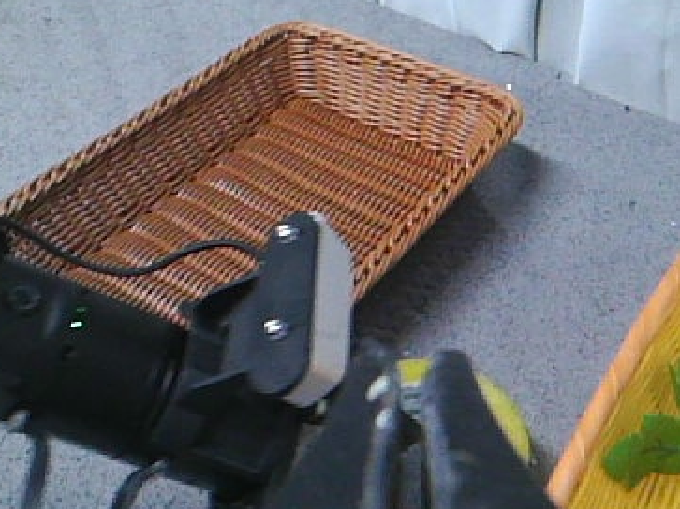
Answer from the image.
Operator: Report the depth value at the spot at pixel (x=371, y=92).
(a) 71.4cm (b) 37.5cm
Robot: (a) 71.4cm
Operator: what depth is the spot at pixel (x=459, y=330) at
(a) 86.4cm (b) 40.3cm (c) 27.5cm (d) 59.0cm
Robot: (d) 59.0cm
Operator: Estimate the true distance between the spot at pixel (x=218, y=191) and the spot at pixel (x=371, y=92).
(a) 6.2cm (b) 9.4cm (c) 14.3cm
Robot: (c) 14.3cm
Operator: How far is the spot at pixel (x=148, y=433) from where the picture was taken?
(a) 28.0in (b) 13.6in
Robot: (b) 13.6in
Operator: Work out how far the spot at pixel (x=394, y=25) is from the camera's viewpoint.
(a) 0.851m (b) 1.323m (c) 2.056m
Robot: (a) 0.851m
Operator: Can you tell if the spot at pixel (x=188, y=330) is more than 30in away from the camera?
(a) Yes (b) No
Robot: (b) No
